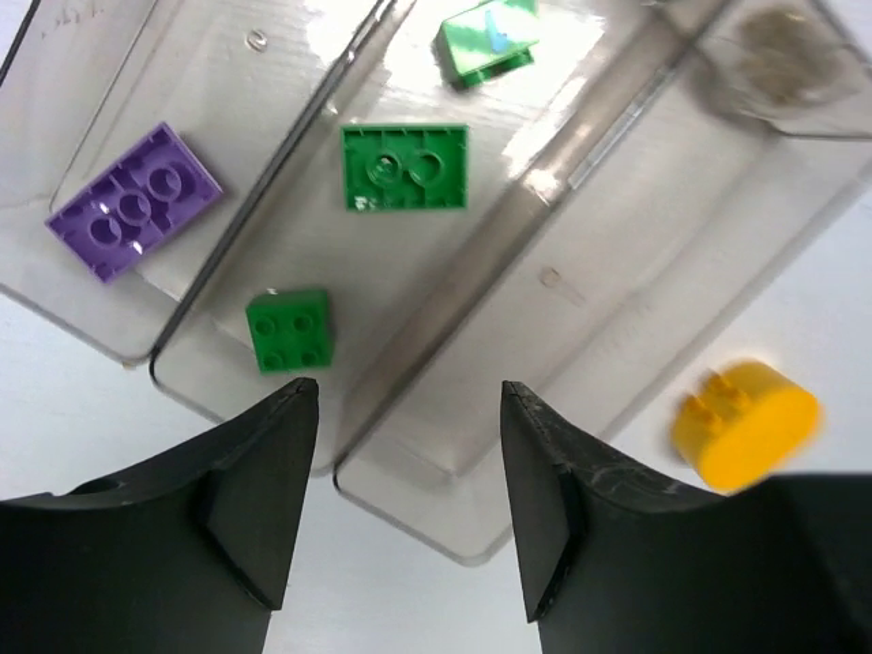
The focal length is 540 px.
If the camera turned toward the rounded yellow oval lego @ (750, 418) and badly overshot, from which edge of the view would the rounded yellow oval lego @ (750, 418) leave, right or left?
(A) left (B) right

(A) left

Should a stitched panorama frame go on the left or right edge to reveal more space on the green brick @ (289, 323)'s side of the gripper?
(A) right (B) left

(B) left

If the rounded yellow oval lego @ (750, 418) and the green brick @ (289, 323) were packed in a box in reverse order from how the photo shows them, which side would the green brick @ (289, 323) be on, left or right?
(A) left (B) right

(B) right

